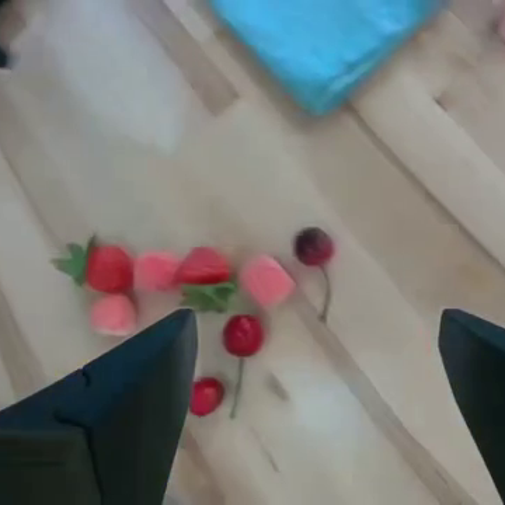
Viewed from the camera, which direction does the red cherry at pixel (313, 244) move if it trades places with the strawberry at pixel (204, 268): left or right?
left

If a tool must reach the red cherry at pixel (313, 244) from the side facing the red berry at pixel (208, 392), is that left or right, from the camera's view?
left

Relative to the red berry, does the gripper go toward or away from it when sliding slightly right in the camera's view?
away from

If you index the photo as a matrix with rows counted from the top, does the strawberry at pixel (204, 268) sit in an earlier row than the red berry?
yes

